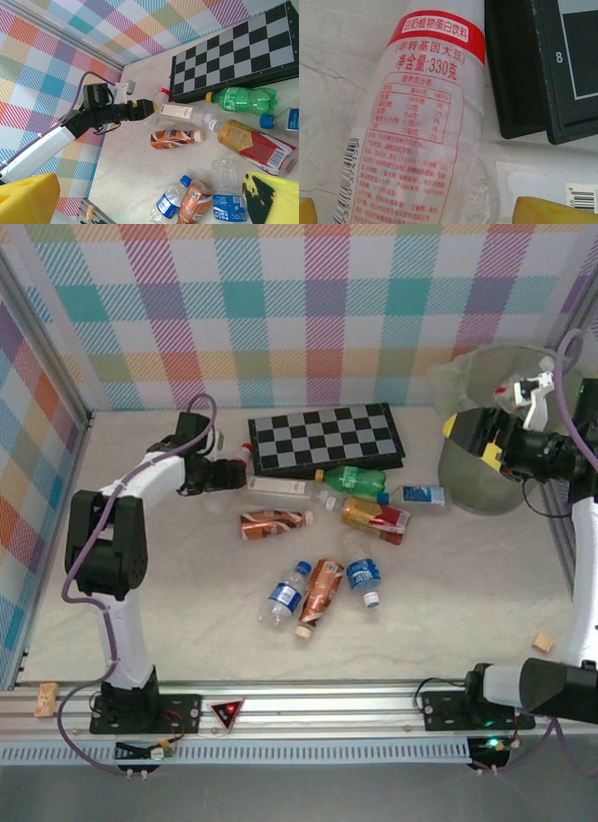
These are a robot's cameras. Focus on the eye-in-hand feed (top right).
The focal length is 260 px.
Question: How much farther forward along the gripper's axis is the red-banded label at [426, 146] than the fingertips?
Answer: 8 millimeters

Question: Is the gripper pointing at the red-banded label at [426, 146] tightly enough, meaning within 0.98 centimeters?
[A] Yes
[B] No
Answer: B

